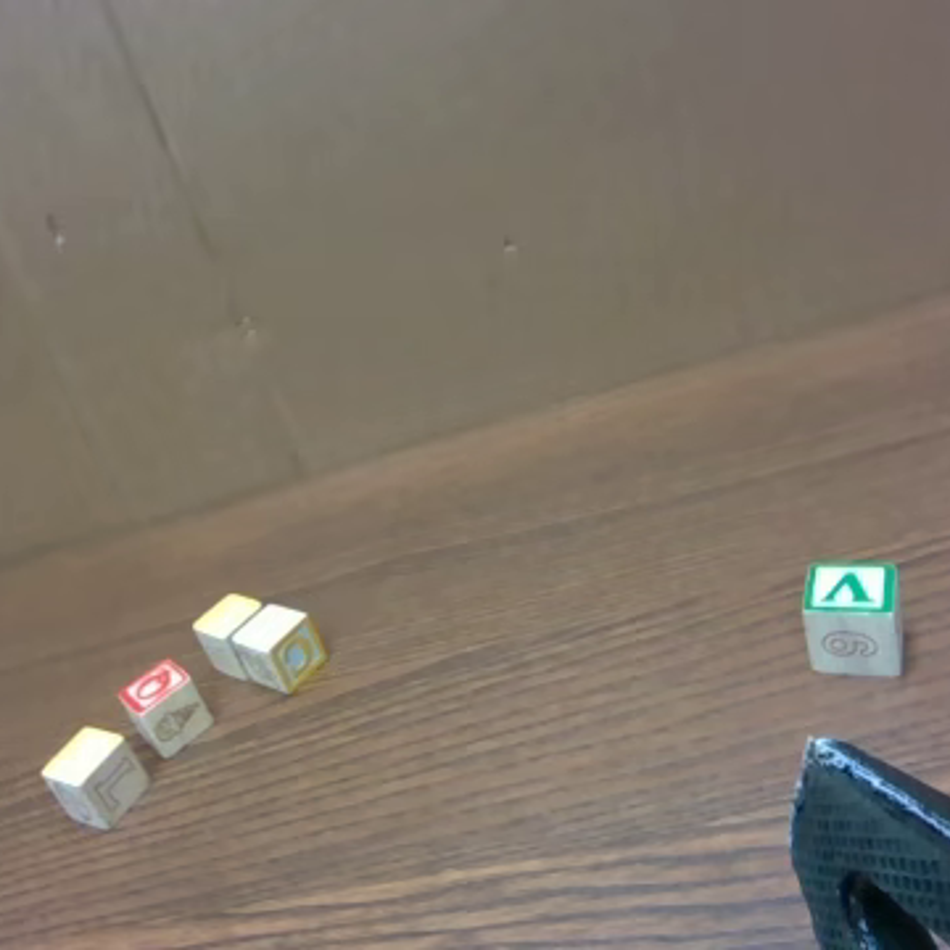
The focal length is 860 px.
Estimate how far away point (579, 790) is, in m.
0.32
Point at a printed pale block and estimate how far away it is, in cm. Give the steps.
Pixel: (167, 713)
Edge pixels: (145, 676), (190, 741)
Span in pixels = √((190 − 145)² + (741 − 676)²) = 79 px
Actual span ≈ 3.9 cm
Distance from the camera = focal length × actual span / span in pixels = 860 × 3.9 / 79 = 42.5 cm
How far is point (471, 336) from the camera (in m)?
0.60
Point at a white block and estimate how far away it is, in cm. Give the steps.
Pixel: (281, 645)
Edge pixels: (251, 619), (309, 677)
Span in pixels = √((309 − 251)² + (677 − 619)²) = 82 px
Actual span ≈ 4.1 cm
Distance from the camera = focal length × actual span / span in pixels = 860 × 4.1 / 82 = 43.0 cm
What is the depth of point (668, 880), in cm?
27.2
